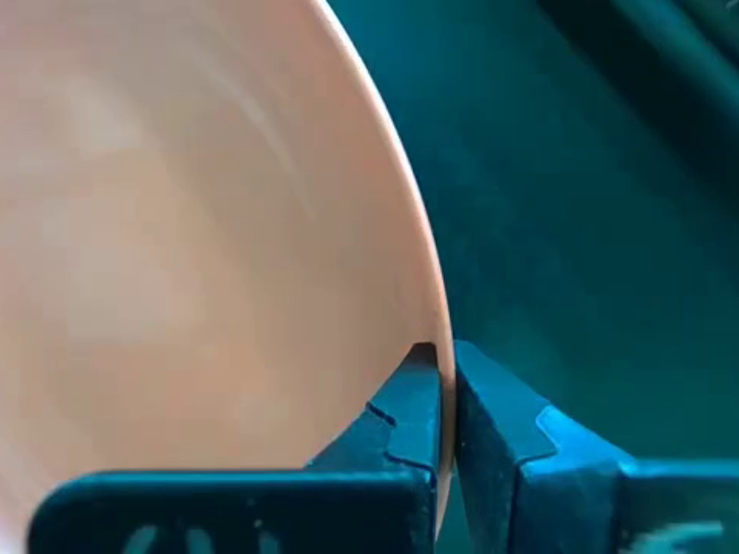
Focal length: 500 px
closer to camera: the surface at (102, 208) or the surface at (548, 157)?
Answer:
the surface at (102, 208)
Can you tell me whether the surface at (590, 80) or the surface at (361, 430) is closer to the camera?
Answer:
the surface at (361, 430)
What's the distance from my viewpoint to the surface at (544, 279)?
Answer:
182mm
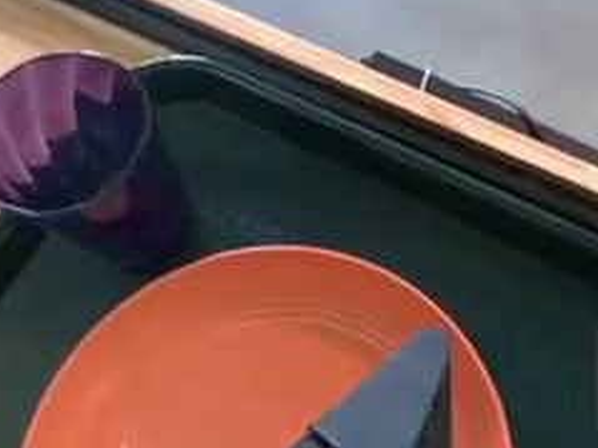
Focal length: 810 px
closer to camera: the surface at (176, 11) or the surface at (501, 379)?
Answer:
the surface at (501, 379)
Can you tell me whether the surface at (404, 46) or the surface at (293, 241) is closer to the camera?
Answer:
the surface at (293, 241)
What's the distance from my viewpoint to the surface at (243, 8)?
Answer:
1593mm
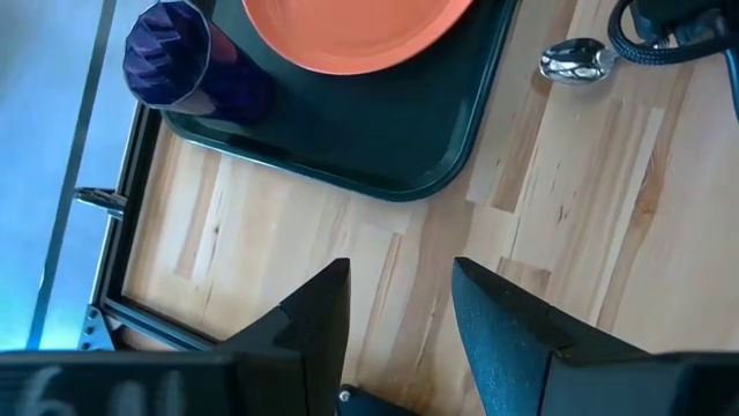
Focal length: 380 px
closer to camera: the surface at (643, 128) or the surface at (92, 160)?
Answer:
the surface at (643, 128)
Can you tell me whether the surface at (681, 201) or the surface at (37, 56) is closer to the camera?
Answer:
the surface at (681, 201)
What's the distance from my viewpoint to the surface at (222, 328)?
Answer:
414mm
